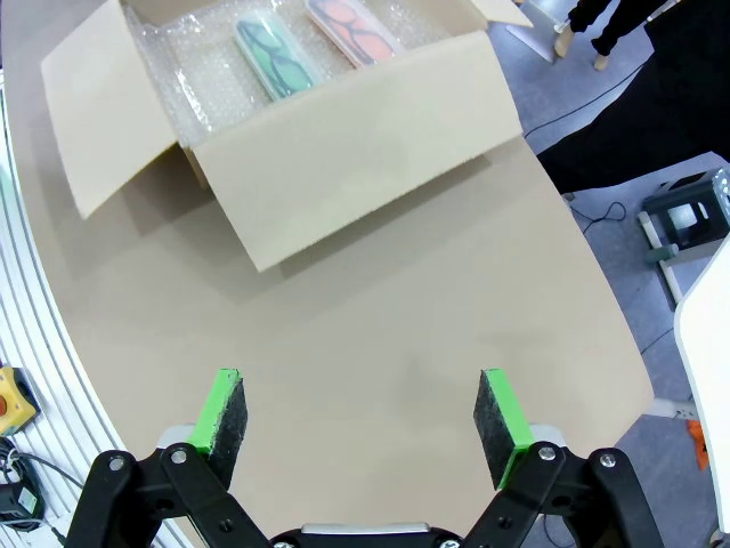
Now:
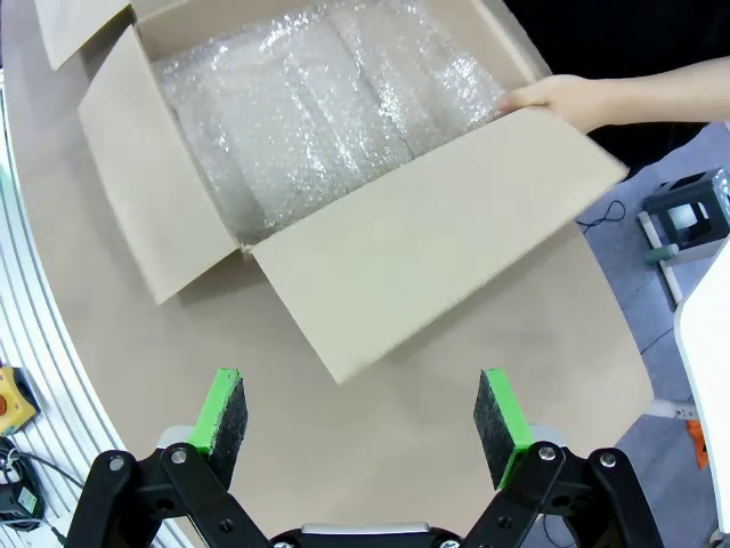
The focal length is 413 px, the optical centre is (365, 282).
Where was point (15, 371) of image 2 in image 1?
[15, 371]
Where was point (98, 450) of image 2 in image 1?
[98, 449]
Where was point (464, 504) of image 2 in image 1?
[464, 503]
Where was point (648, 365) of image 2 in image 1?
[648, 365]
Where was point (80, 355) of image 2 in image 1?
[79, 354]
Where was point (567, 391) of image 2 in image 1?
[567, 390]
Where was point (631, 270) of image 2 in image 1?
[631, 269]
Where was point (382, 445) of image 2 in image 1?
[382, 444]
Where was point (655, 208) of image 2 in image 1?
[654, 208]
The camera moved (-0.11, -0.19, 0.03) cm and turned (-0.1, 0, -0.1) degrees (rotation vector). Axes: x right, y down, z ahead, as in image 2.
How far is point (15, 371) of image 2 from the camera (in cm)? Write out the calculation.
Match in image 1: (15, 371)
Lens distortion: too large to triangulate
Depth ~ 45.2 cm
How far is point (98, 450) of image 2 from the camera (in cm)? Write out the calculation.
Match in image 1: (98, 449)
Lens distortion: too large to triangulate
Depth ~ 47.1 cm
